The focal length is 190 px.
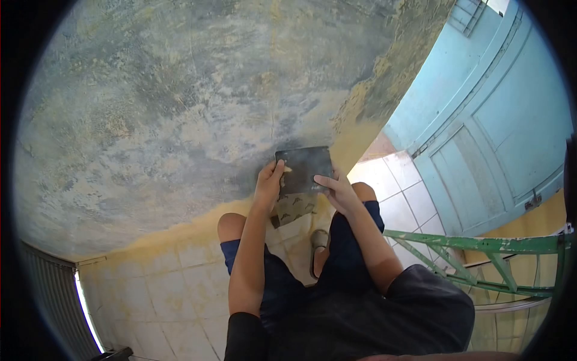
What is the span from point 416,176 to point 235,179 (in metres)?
1.375

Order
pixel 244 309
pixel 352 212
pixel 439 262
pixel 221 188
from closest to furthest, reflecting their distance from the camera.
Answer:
pixel 244 309
pixel 352 212
pixel 221 188
pixel 439 262

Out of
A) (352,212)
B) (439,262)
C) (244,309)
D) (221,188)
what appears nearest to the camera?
(244,309)

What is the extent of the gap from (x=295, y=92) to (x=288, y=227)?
785 millimetres

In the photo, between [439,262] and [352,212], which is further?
[439,262]

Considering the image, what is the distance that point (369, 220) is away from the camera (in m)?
0.418

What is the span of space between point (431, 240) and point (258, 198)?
620mm

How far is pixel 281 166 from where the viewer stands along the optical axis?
0.464 m

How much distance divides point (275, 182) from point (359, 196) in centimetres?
24.5

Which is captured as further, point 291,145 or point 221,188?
point 221,188

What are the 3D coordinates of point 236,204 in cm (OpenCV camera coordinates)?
(-27.3, 10.9, 81.2)

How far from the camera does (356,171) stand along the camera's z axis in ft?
4.036

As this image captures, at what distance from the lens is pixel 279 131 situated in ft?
1.427

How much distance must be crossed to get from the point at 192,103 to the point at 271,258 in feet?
1.471

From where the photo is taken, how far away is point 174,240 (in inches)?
33.64

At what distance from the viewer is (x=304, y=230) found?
1004 millimetres

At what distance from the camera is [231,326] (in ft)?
0.936

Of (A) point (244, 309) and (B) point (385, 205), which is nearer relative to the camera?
(A) point (244, 309)

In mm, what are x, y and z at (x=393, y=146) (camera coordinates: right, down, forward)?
(978, -347, 1661)

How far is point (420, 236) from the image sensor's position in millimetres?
607

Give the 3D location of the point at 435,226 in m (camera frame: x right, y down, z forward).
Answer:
(1.073, 0.349, 1.094)

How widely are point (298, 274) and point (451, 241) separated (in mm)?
722

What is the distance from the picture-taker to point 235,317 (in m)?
0.307
